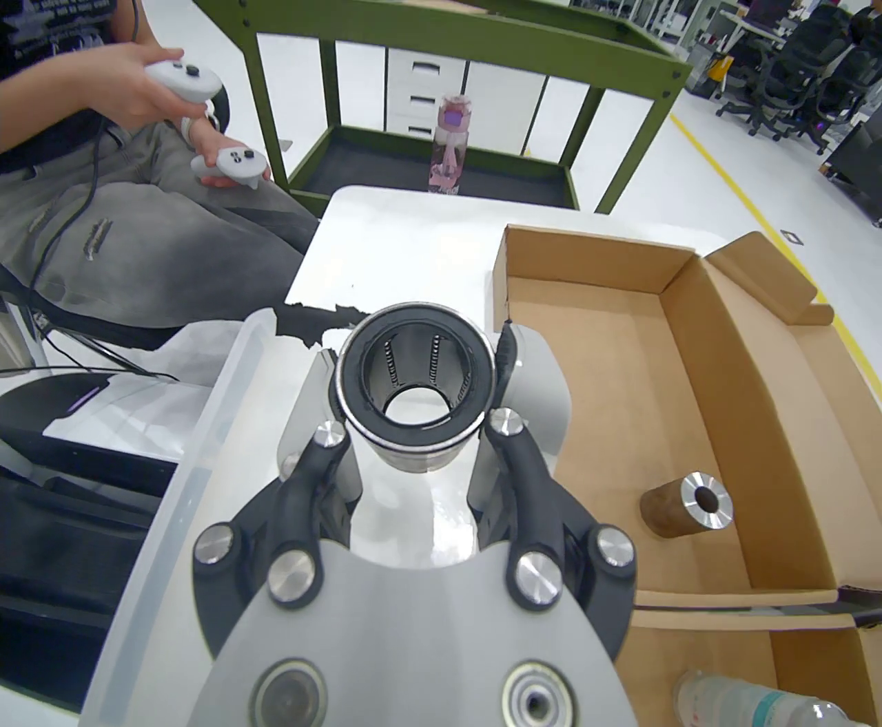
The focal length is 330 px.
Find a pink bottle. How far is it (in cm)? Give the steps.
Position in the image: (450, 143)
Edge pixels: (433, 141), (466, 147)
Size in pixels = sqrt((466 - 433)^2 + (147 - 141)^2) = 34 px
Actual size: about 7.4 cm
Depth = focal length * actual size / size in pixels = 330 * 7.4 / 34 = 71.8 cm
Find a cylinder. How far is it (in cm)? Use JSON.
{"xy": [686, 505], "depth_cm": 21.5}
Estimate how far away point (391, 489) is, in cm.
26.3
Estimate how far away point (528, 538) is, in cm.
6.3
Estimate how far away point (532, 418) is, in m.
0.10
